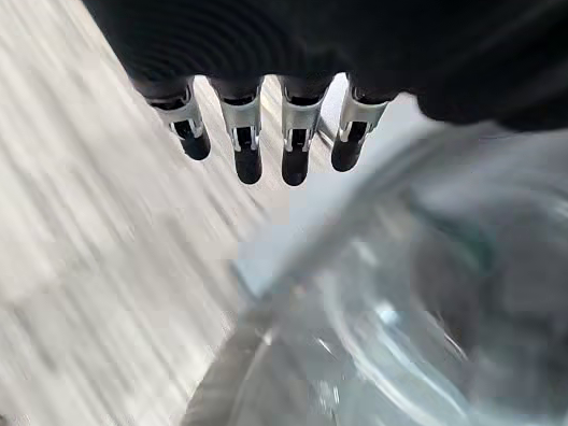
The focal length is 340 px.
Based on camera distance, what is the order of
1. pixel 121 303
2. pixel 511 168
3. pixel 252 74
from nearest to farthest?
pixel 252 74 → pixel 511 168 → pixel 121 303

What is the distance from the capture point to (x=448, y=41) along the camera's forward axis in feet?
0.207

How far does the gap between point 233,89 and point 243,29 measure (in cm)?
4.2

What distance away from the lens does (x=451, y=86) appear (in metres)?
0.073

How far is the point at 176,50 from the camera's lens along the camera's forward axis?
0.248 feet

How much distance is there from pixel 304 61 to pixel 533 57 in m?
0.046

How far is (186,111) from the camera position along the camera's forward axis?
0.130m

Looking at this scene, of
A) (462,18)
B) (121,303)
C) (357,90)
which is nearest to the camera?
(462,18)

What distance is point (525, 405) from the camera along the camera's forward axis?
38.0 centimetres

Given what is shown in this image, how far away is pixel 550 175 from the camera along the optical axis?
0.385m

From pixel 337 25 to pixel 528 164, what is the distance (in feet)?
1.403

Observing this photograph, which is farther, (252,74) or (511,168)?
(511,168)

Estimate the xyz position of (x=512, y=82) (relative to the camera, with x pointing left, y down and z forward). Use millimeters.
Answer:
(-45, -26, 70)

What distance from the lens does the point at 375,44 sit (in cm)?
6.9

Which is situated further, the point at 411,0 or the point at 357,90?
the point at 357,90

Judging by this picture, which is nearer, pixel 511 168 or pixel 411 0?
pixel 411 0

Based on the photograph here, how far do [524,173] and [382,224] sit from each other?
0.182 metres

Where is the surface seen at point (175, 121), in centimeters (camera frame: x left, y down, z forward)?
(4.3, -3.6, 13.7)

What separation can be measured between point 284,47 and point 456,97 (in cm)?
3.9

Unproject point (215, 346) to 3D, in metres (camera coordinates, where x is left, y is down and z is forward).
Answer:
(0.120, 0.236, 0.570)

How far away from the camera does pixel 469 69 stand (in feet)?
0.220

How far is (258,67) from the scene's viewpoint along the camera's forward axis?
86 mm

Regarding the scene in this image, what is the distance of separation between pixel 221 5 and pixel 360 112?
0.085 meters
